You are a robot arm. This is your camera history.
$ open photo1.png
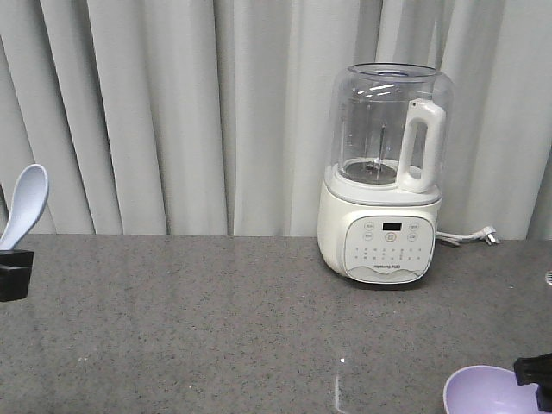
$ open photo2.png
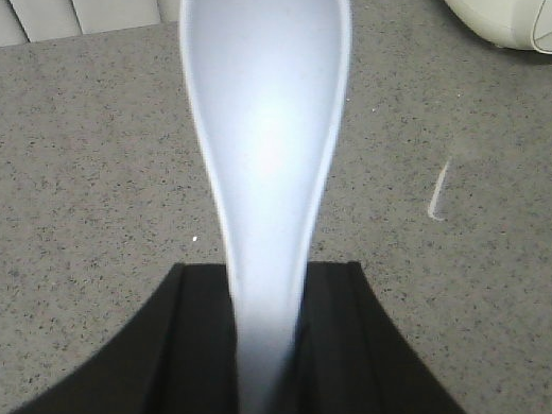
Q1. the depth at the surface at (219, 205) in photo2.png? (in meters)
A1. about 0.100 m

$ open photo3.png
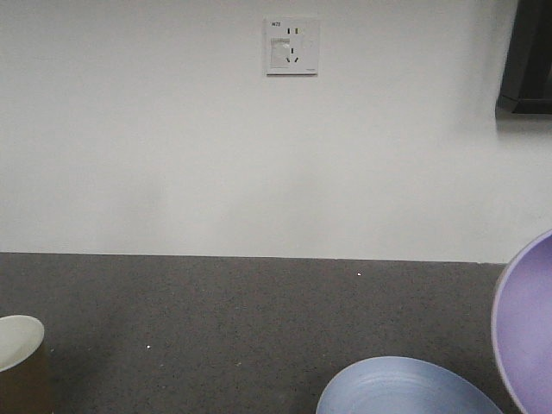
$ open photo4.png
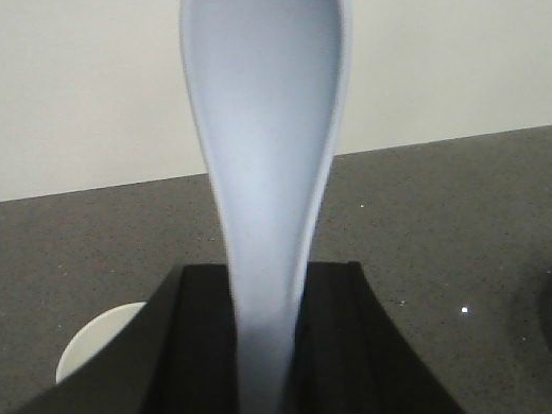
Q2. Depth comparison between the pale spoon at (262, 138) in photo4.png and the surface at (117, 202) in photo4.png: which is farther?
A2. the surface at (117, 202) in photo4.png

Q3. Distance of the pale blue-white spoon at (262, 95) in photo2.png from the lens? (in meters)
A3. about 0.118 m

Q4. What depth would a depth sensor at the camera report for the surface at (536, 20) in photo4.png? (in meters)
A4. about 0.691 m

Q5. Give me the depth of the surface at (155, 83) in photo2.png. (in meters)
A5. about 0.553 m

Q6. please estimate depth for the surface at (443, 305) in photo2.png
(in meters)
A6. about 0.415 m

